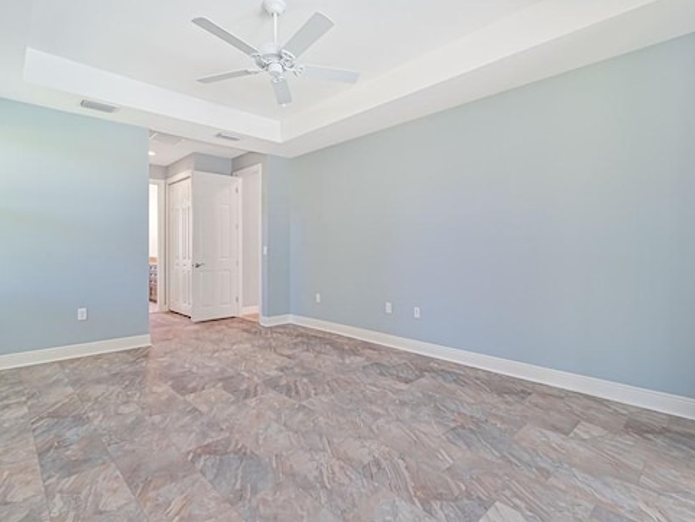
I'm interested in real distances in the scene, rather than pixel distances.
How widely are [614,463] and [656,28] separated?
276 centimetres

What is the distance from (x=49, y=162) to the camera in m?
3.80

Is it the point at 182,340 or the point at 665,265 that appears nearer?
the point at 665,265

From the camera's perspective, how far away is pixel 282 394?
307 centimetres

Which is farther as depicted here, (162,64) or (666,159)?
(162,64)

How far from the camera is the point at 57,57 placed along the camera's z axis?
10.8ft

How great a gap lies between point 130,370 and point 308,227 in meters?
3.06

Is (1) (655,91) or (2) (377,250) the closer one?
(1) (655,91)

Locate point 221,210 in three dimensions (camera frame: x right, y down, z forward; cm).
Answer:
(-214, -86, 642)

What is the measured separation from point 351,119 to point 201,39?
68.9 inches

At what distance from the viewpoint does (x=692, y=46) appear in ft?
8.90

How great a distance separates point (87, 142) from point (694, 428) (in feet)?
18.8

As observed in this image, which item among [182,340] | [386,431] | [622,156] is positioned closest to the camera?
[386,431]

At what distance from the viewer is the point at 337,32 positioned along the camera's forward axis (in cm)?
305

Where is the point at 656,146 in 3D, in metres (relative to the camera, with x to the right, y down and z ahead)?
(2.20, -0.82, 2.84)

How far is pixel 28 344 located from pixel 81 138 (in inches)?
86.1

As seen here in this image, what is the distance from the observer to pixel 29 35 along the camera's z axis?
110 inches

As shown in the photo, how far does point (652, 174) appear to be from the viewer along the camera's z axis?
2862mm

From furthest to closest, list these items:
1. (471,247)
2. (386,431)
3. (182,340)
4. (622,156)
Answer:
(182,340) > (471,247) > (622,156) > (386,431)

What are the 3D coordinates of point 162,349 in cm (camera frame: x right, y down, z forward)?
(-215, 102, 436)

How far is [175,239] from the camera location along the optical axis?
6.68 m

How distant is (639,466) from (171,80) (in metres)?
4.73

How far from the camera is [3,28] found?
97.2 inches
